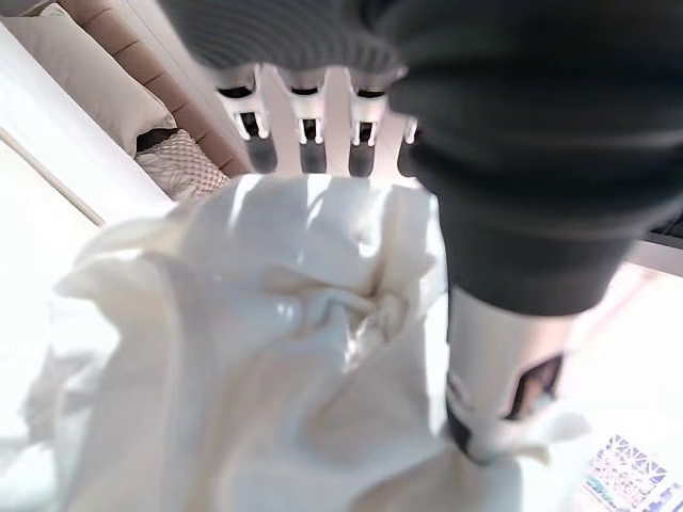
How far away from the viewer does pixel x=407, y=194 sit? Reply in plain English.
The camera sees pixel x=407, y=194 at a depth of 155 mm.
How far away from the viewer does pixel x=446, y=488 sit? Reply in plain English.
The camera sees pixel x=446, y=488 at a depth of 114 mm.
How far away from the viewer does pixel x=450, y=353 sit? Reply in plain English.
The camera sees pixel x=450, y=353 at a depth of 100 mm.
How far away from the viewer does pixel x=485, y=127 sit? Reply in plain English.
The camera sees pixel x=485, y=127 at a depth of 65 mm.
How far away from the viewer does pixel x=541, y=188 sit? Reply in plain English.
The camera sees pixel x=541, y=188 at a depth of 67 mm.
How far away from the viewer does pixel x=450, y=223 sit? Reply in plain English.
The camera sees pixel x=450, y=223 at a depth of 80 mm.
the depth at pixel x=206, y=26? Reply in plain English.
Measured from the camera, pixel x=206, y=26 is 69 mm away.
